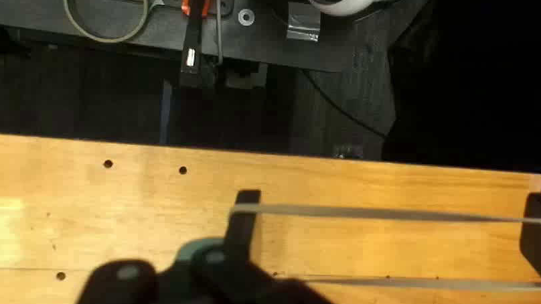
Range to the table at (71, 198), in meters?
Approximately 0.551 meters

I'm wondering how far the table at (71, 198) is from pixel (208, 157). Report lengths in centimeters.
Approximately 15.2 centimeters

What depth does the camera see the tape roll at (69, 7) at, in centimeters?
Approximately 53.5 centimeters

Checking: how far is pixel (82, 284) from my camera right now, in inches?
Approximately 22.1 inches

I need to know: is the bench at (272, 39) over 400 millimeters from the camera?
Yes

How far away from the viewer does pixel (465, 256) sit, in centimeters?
Approximately 62.2 centimeters

